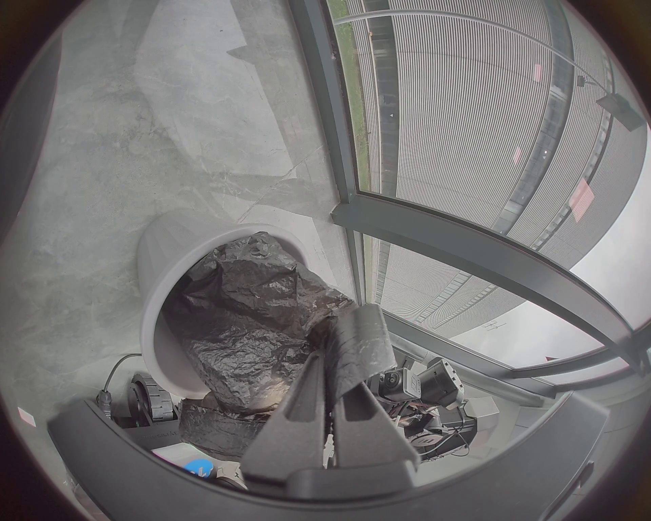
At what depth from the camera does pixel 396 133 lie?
423 mm

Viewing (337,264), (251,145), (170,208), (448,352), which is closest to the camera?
(170,208)

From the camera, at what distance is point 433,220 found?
1.796 ft

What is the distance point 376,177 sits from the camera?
59.2 centimetres

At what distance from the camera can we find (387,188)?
61.0cm

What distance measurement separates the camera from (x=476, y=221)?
1.610ft

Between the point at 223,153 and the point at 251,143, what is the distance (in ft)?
0.21

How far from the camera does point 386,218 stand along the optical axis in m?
0.59

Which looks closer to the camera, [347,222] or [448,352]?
[347,222]

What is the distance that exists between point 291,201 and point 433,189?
46.6 centimetres

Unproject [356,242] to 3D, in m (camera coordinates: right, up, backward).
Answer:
(0.157, 0.099, -0.870)

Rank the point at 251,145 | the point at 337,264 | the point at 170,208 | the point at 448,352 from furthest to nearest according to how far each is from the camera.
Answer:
the point at 448,352 > the point at 337,264 > the point at 251,145 > the point at 170,208

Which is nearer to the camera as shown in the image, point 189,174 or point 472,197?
point 189,174

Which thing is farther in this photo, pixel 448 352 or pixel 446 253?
pixel 448 352

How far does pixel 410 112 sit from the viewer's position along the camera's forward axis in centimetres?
34.8

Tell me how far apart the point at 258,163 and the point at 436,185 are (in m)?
0.53

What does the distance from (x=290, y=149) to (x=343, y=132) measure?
0.19m

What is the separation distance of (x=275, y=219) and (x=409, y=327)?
1661 mm

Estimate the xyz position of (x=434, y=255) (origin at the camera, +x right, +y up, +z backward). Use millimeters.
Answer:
(363, 22, -527)

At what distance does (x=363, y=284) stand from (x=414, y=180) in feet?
3.02

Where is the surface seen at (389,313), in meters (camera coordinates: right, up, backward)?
(0.646, -0.519, -1.660)

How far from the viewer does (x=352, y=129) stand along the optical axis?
47.1 centimetres

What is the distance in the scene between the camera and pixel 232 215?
33.9cm
